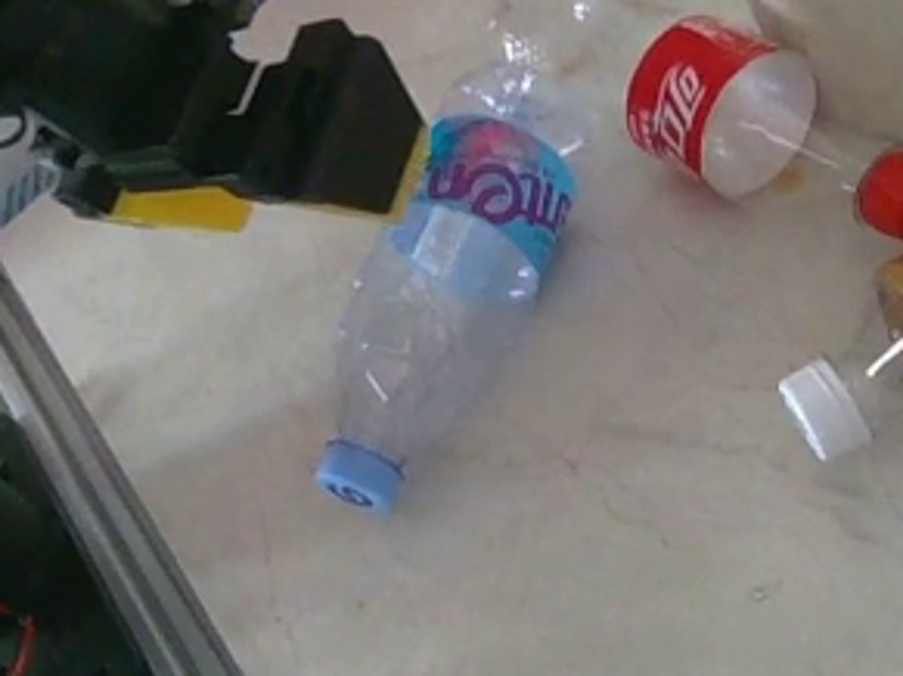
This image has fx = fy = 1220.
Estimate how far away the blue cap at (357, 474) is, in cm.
46.5
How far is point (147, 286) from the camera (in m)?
0.665
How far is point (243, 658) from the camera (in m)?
0.485
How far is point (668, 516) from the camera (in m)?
0.435
